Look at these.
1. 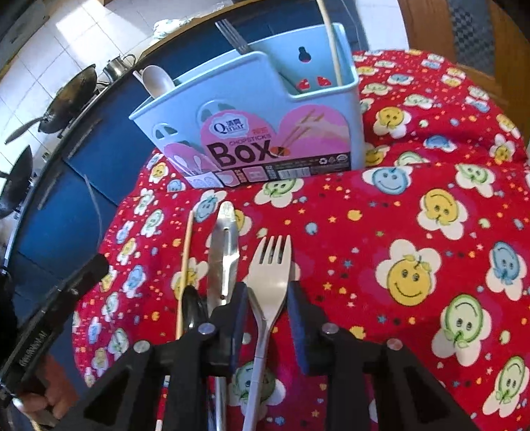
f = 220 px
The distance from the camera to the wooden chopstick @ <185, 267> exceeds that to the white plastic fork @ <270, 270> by 3.8 cm.
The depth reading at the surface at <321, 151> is 15.4 cm.
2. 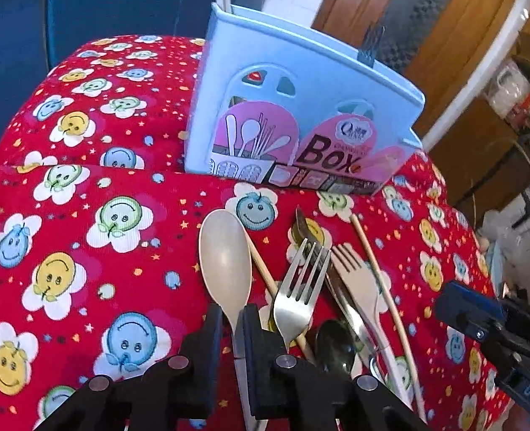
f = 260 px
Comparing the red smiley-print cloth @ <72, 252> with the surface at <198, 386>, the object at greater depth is the red smiley-print cloth @ <72, 252>.
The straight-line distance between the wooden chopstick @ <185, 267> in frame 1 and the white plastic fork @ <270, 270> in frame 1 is 8.0 cm.
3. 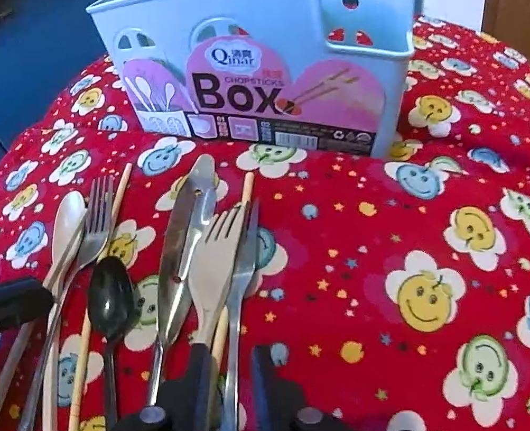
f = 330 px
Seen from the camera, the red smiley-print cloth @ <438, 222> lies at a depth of 15.4 cm.
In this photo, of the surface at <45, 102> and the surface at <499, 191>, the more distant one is the surface at <45, 102>.
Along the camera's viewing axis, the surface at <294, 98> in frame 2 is 13.8 cm out.
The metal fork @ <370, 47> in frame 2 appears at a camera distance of 15.5 cm.
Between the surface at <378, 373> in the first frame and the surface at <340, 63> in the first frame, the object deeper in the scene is the surface at <340, 63> in the first frame.
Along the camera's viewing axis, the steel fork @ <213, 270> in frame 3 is 14.6 cm out.
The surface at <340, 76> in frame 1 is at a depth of 13.5 cm.
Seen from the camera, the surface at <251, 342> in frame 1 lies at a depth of 11.4 cm.
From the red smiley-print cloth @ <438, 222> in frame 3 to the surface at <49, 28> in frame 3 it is 69.8 cm.
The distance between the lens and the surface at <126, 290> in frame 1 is 19.4 cm.
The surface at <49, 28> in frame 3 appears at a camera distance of 45.5 cm.
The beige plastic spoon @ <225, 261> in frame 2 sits 13.6 cm from the camera.
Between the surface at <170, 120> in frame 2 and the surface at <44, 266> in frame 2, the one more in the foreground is the surface at <44, 266> in frame 2.
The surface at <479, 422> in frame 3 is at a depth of 9.1 cm.
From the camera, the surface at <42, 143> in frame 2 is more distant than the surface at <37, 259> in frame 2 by 4.6 cm.
